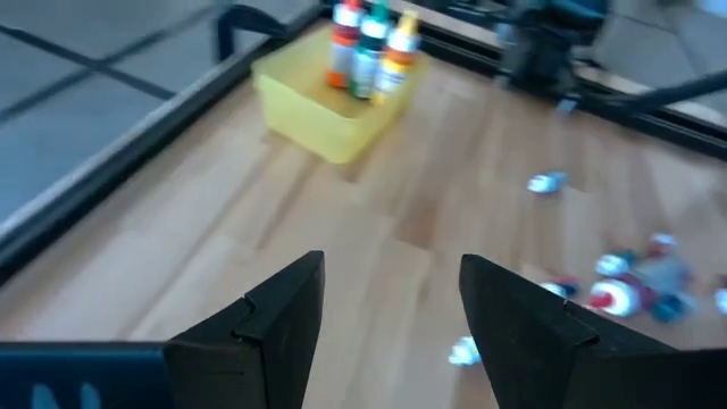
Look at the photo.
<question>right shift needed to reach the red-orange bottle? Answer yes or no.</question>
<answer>no</answer>
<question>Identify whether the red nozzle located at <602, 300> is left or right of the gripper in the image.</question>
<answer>right</answer>
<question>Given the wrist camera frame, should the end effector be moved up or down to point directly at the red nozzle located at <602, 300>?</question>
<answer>The answer is down.</answer>
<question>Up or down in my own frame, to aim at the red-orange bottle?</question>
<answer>I'd say up.</answer>
